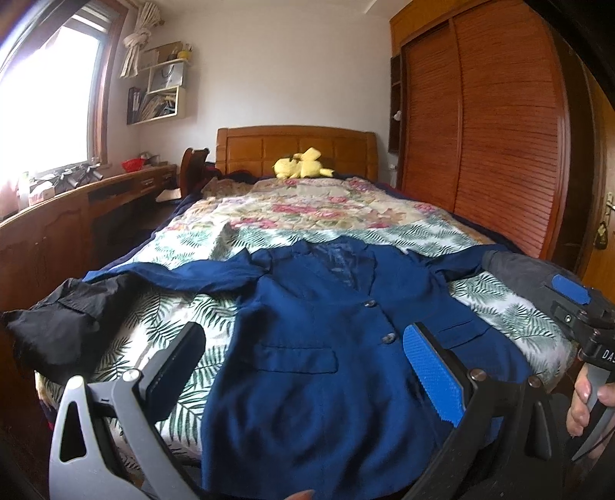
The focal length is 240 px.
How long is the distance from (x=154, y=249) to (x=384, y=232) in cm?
84.0

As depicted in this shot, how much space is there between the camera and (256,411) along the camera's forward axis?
224 millimetres

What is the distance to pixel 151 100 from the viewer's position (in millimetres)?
1430

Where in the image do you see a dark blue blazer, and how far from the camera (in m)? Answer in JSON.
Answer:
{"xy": [315, 308], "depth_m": 0.410}

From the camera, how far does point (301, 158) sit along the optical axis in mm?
1863

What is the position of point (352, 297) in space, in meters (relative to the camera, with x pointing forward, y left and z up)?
(0.468, -0.096, -0.084)

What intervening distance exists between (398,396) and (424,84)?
189.2cm

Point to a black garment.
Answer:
(58, 327)

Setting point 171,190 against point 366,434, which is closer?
point 366,434

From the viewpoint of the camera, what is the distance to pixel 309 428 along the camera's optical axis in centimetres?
21.4

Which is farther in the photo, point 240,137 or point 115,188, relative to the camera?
point 240,137

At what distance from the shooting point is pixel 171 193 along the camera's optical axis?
1.530 m

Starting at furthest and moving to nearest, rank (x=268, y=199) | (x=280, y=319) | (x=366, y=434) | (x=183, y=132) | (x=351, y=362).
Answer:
(x=183, y=132) → (x=268, y=199) → (x=280, y=319) → (x=351, y=362) → (x=366, y=434)

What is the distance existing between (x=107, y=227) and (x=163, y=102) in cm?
128.3

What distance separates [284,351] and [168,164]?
2.270m

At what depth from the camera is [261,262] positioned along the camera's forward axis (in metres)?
0.588

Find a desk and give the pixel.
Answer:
(77, 208)

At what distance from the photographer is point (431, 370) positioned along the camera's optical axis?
7.9 cm

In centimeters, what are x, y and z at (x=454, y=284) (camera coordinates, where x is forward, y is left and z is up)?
(53.4, -39.6, -7.6)

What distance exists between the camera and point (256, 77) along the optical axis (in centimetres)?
167.5
